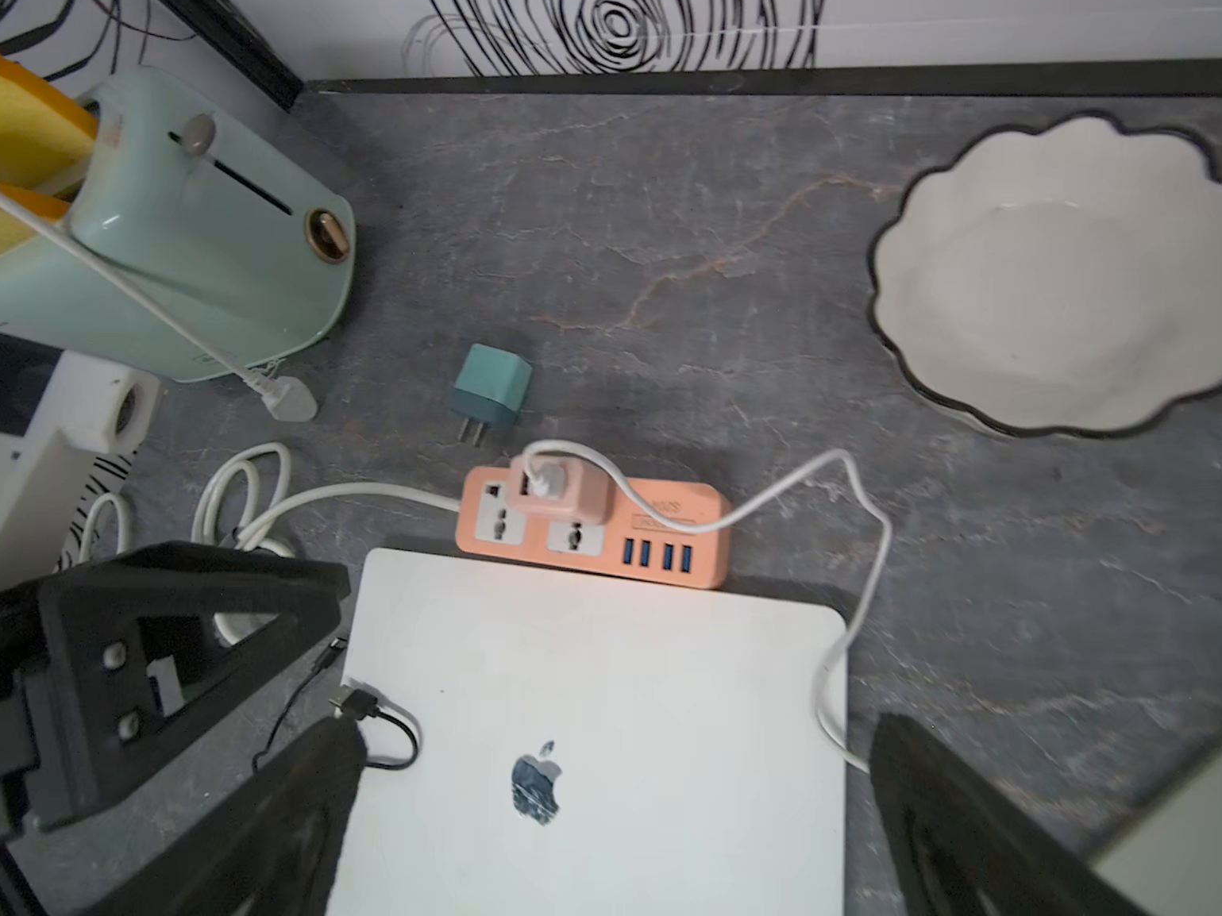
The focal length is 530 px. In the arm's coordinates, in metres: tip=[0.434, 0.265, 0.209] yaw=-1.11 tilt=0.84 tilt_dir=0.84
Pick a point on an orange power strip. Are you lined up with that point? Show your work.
Orange power strip: pixel (630, 547)
Spot straight below the gripper: (766, 664)
Error right in the picture ≈ -0.064 m
Error up in the picture ≈ 0.052 m
Picture right, in the arm's axes = (cos(yaw), sin(yaw)) = (cos(-1.11), sin(-1.11)) = (0.445, -0.896)
Picture up, in the arm's axes = (-sin(yaw), cos(yaw)) = (0.896, 0.445)
Move = error right * picture right + error up * picture up = -0.064 * (0.445, -0.896) + 0.052 * (0.896, 0.445) = (0.018, 0.080) m
Target = tip + move = (0.434, 0.265) + (0.018, 0.080) = (0.452, 0.345) m
Distance to move = sqrt(0.018^2 + 0.080^2) = 0.082 m
Lined up (within 0.02 m)? 0.082 >= 0.02, so no
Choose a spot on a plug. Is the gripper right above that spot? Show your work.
Plug: pixel (492, 382)
Spot straight below the gripper: (766, 664)
Error right in the picture ≈ -0.158 m
Error up in the picture ≈ 0.153 m
Picture right, in the arm's axes = (cos(yaw), sin(yaw)) = (cos(-1.11), sin(-1.11)) = (0.445, -0.896)
Picture up, in the arm's axes = (-sin(yaw), cos(yaw)) = (0.896, 0.445)
Move = error right * picture right + error up * picture up = -0.158 * (0.445, -0.896) + 0.153 * (0.896, 0.445) = (0.067, 0.210) m
Target = tip + move = (0.434, 0.265) + (0.067, 0.210) = (0.501, 0.475) m
Distance to move = sqrt(0.067^2 + 0.210^2) = 0.220 m
Lined up (within 0.02 m)? 0.220 >= 0.02, so no
